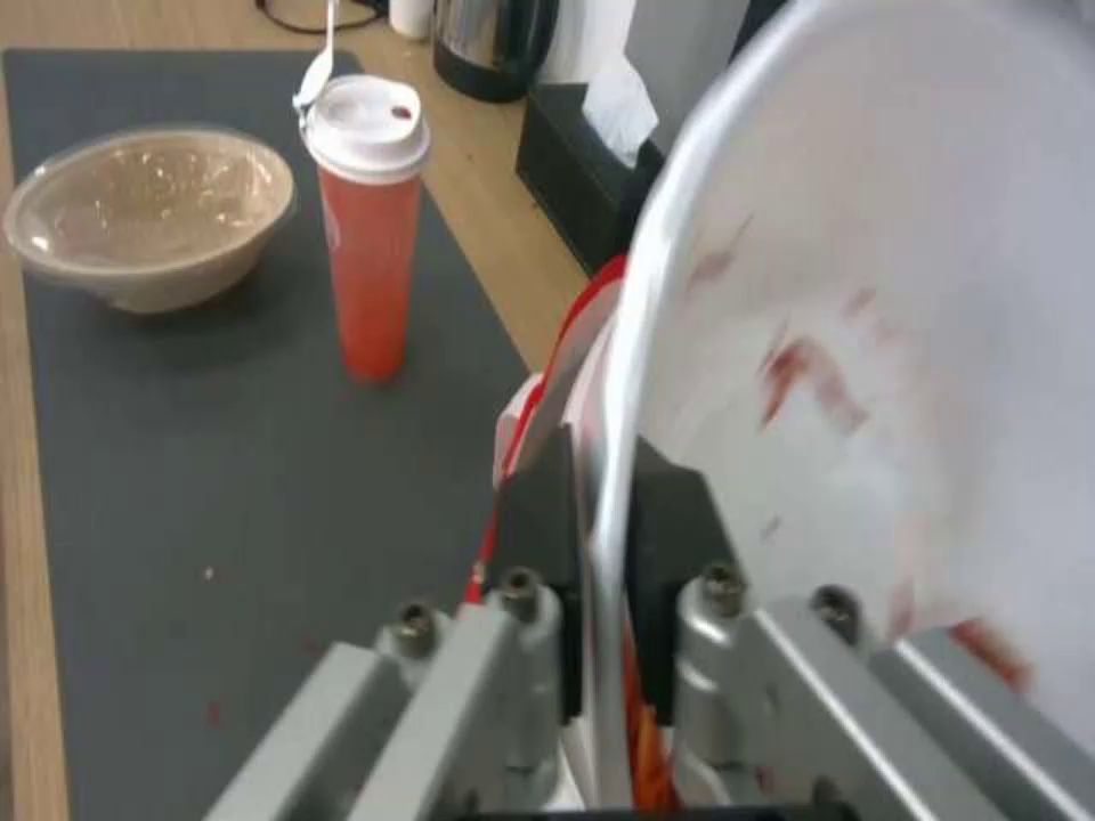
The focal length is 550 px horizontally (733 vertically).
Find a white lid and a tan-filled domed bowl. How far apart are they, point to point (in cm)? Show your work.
White lid: at (366, 132), depth ≈ 38.9 cm
Tan-filled domed bowl: at (154, 218), depth ≈ 51.5 cm
Gap across the image ≈ 24.4 cm
Depth gap = 51.5 - 38.9 = 12.6 cm
Distance = √(gap across the image² + depth gap²) = √(24.4² + 12.6²) = 27.5 cm
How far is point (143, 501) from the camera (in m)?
0.411
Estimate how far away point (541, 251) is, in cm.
70.2
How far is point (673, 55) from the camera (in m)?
0.786
